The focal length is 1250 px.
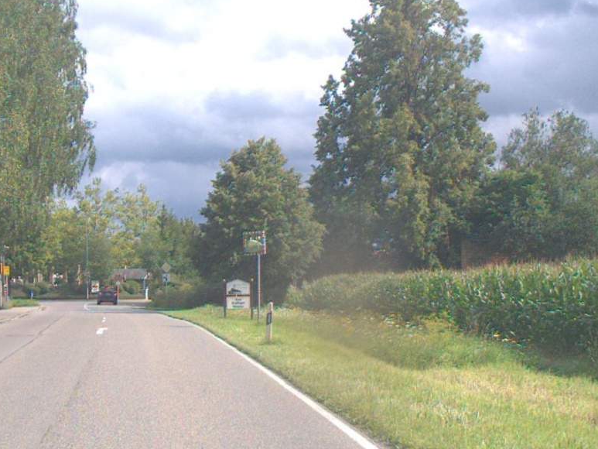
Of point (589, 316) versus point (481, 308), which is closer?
point (589, 316)

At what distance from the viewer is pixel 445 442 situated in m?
11.1

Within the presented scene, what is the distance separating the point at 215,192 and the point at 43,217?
2242 cm

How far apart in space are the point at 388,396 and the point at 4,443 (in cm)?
548

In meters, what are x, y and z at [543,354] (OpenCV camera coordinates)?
(5.05, 2.58, 26.20)

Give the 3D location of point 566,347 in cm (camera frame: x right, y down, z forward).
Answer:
(584, 257, 2778)

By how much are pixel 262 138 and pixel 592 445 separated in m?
69.5

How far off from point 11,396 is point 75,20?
52.5 meters

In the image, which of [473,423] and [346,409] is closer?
[473,423]

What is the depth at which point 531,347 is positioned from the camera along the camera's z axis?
1079 inches

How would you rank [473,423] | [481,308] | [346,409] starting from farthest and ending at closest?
[481,308] → [346,409] → [473,423]

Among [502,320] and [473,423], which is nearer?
[473,423]

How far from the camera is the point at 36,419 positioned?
13.2m

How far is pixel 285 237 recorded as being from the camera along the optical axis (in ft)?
251

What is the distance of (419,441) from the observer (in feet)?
37.0

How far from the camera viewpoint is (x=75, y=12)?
65.8 metres

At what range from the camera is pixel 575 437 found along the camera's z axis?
11.6 meters

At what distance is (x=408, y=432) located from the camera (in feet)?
38.9

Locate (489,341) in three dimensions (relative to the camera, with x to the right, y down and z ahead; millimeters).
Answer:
(4151, 2445, 27667)

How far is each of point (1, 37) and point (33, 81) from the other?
3.50 m

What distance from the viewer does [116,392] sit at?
53.9 feet

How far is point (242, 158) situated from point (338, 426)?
66.8 meters

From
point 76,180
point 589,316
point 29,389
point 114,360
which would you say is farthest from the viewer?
point 76,180
